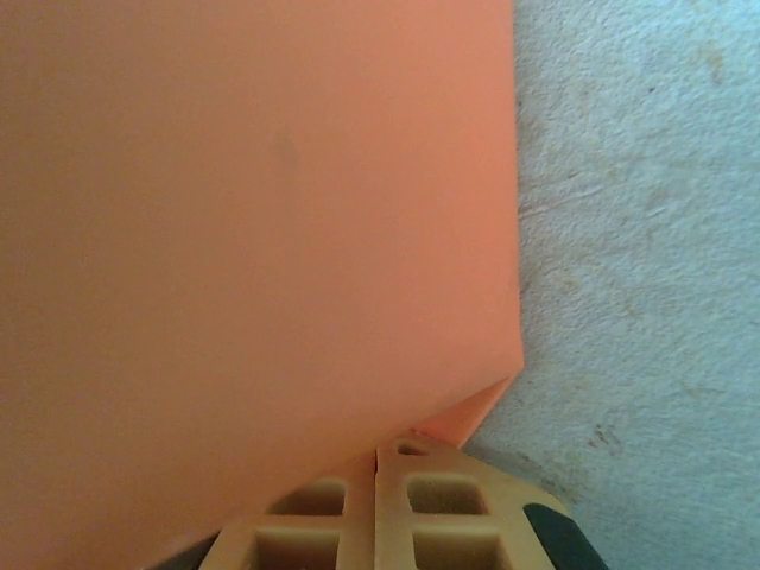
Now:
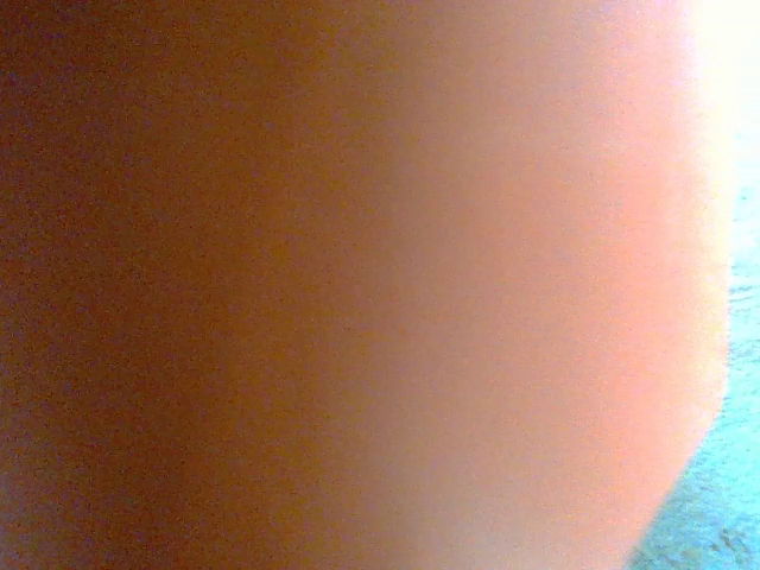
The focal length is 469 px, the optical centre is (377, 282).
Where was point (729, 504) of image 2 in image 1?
[600, 398]
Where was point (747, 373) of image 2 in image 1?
[603, 266]
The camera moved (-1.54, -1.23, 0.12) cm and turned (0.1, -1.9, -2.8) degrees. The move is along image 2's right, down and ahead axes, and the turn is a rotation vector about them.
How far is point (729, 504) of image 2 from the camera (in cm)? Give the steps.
Match in image 1: (600, 398)
Lens distortion: small
Corrected for the turn = (600, 398) rotated by (-0.1, 1.9, 2.8) degrees = (613, 412)
Disparity in x = 613 - 729 = -116 px
Pixels from centre = 613 - 377 = 236 px
Depth = (focal length · move right - pixels from centre · move ahead) / disparity = (469 · (-1.54) - 236 · 0.12) / (-116) = (-722.26 - 28.32) / (-116) = -750.58 / (-116) = 6.5 cm
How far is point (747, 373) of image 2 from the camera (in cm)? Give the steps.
Match in image 1: (603, 266)
Lens distortion: small
Corrected for the turn = (603, 266) rotated by (-0.1, 1.9, 2.8) degrees = (623, 278)
Disparity in x = 623 - 747 = -124 px
Pixels from centre = 623 - 377 = 246 px
Depth = (focal length · move right - pixels from centre · move ahead) / disparity = (469 · (-1.54) - 246 · 0.12) / (-124) = (-722.26 - 29.52) / (-124) = -751.78 / (-124) = 6.1 cm
